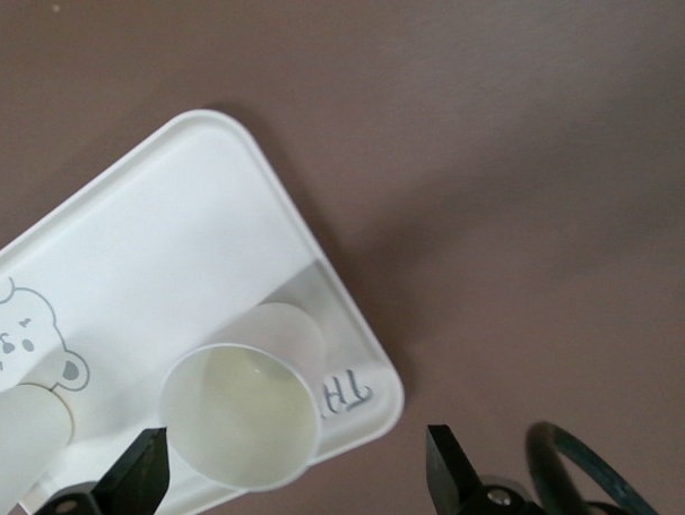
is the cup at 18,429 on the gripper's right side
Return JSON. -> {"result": false}
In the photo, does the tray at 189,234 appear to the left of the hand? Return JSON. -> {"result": true}
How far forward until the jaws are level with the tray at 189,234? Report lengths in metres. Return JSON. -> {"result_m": 0.109}
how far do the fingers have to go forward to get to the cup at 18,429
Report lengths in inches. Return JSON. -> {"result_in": 4.2}
